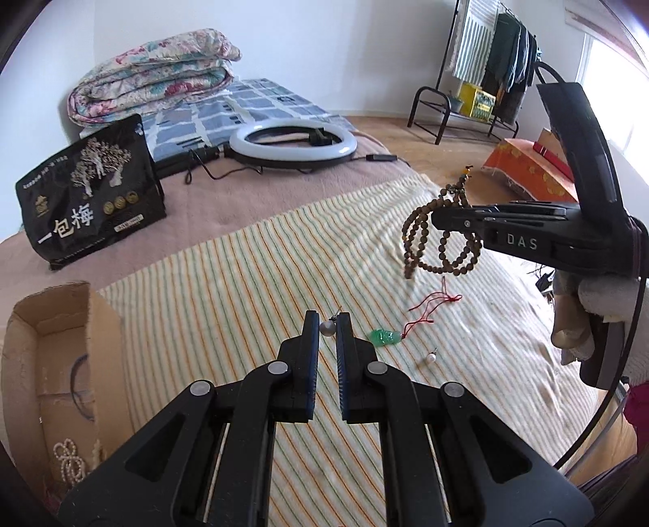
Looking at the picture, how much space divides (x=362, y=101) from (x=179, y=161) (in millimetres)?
1695

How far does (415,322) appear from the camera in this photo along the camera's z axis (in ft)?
0.764

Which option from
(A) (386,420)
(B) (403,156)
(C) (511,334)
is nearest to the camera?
(A) (386,420)

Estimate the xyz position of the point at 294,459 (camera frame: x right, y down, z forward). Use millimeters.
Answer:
(-23, 154, 142)

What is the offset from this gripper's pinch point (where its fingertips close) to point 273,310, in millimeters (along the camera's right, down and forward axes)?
(-48, 16, 97)

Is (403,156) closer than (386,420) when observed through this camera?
No

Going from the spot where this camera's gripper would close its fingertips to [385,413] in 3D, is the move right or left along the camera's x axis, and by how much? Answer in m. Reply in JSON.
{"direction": "right", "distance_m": 0.019}

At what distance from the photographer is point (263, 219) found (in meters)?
0.315

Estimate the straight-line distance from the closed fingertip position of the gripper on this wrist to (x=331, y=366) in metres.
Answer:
0.091

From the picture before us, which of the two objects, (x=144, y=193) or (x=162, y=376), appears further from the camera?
(x=144, y=193)

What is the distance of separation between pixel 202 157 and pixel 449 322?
458 mm

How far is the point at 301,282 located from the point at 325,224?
0.093 m

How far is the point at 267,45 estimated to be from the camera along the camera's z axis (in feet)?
3.423

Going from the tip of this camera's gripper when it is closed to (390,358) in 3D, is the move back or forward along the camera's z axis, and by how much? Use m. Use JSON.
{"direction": "forward", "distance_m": 0.077}

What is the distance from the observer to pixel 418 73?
1.562 metres

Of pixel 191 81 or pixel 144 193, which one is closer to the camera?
pixel 144 193

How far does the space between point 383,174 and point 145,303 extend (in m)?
0.413

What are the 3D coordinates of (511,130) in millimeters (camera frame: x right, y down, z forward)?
(2048, -1386, 1923)

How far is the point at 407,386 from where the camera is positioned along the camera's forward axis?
7.0 centimetres

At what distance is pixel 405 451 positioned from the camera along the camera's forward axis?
46mm

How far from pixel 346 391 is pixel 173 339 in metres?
0.189

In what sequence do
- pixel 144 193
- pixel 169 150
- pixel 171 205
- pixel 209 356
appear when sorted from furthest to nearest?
pixel 169 150 → pixel 171 205 → pixel 144 193 → pixel 209 356

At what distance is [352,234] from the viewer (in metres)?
0.304

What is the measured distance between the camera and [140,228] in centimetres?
27.7

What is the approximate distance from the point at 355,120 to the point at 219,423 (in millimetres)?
1898

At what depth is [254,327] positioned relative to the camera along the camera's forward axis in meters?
0.213

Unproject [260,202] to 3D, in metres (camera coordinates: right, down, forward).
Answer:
(-0.091, -0.076, 0.338)
